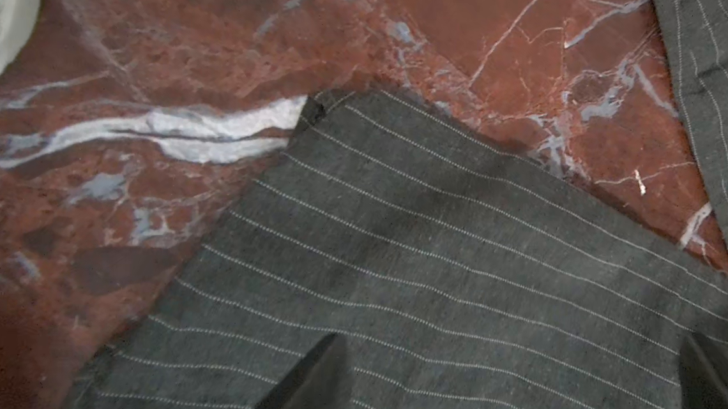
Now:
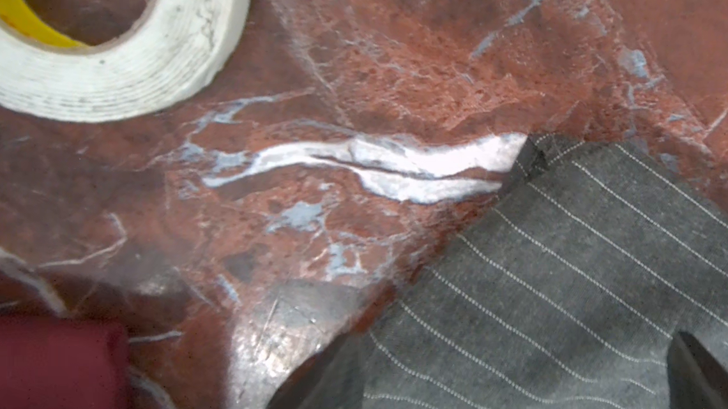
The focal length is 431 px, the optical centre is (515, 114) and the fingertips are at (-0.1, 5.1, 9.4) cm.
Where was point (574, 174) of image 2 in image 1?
[348, 115]
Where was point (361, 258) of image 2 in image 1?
[167, 219]
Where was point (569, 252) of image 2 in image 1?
[352, 178]
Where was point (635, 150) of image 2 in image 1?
[406, 97]
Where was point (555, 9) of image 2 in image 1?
out of view
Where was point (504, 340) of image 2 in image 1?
[303, 257]
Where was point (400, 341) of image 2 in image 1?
[202, 275]
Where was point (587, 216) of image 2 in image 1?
[363, 147]
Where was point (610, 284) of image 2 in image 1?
[390, 198]
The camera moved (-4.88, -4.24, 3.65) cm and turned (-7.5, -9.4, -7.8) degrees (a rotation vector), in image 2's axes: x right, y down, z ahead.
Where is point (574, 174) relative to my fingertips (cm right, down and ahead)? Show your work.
Same point in image 1: (348, 115)
Lens distortion: small
Corrected for the turn = (348, 115) rotated by (7.5, 9.4, 7.8) degrees = (429, 42)
Parallax in x = 429 − 574 = -145 px
Pixels from centre = 429 − 515 = -86 px
Depth = (focal length × move right − pixels from centre × move ahead) / parallax = (431 × (-4.88) − (-86) × 3.65) / (-145) = (-2103.28 − (-313.9)) / (-145) = -1789.38 / (-145) = 12.3 cm
Right of the camera = (x − centre x) × depth / focal length = (574 − 515) × 12.3 / 431 = 1.7 cm
Down from the camera = (y − centre y) × depth / focal length = (174 − 114) × 12.3 / 431 = 1.7 cm
Offset = (right, down, depth) − fingertips = (1.7, 1.7, 12.3) − (-0.1, 5.1, 9.4) = (1.8, -3.4, 2.9) cm
Between the fingers? no
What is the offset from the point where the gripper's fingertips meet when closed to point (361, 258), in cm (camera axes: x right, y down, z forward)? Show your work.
Same point in image 1: (167, 219)
Lens distortion: small
Corrected for the turn = (167, 219) rotated by (7.5, 9.4, 7.8) degrees = (269, 115)
Parallax in y = 115 − 258 = -143 px
Pixels from centre = 115 − 114 = 1 px
Depth = (focal length × move down − pixels from centre × move ahead) / parallax = (431 × (-4.24) − 1 × 3.65) / (-143) = (-1827.44 − 3.65) / (-143) = -1831.09 / (-143) = 12.8 cm
Right of the camera ≈ -4.6 cm
Down from the camera ≈ 4.0 cm
Offset = (right, down, depth) − fingertips = (-4.6, 4.0, 12.8) − (-0.1, 5.1, 9.4) = (-4.5, -1.1, 3.4) cm
Between the fingers? no
